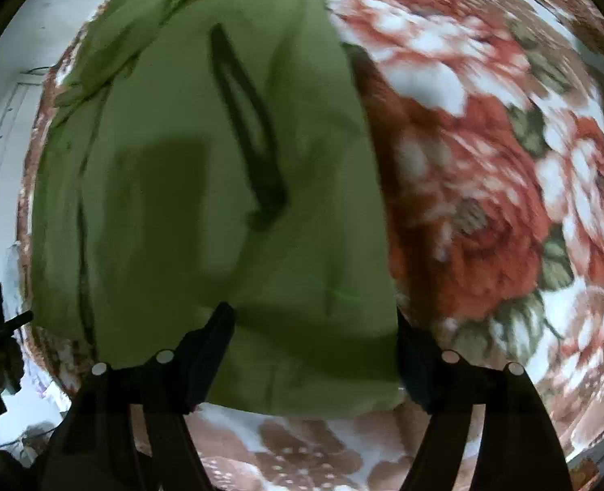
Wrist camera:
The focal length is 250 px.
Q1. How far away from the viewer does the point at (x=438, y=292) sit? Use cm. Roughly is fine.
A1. Maybe 11 cm.

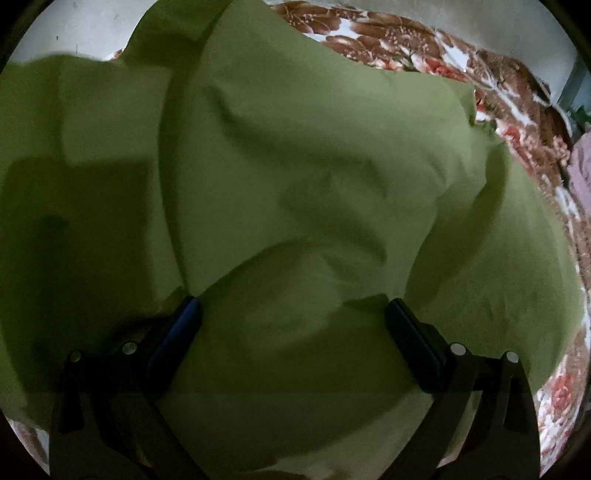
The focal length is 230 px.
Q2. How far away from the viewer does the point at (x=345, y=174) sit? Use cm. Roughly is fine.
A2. Maybe 14 cm.

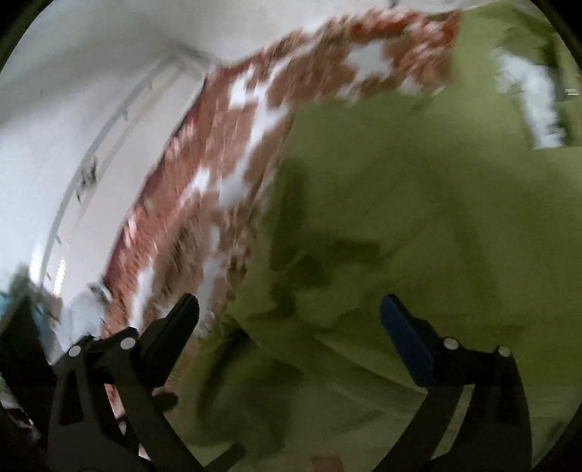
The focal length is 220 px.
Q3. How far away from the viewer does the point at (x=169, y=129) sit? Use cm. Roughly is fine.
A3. Maybe 65 cm.

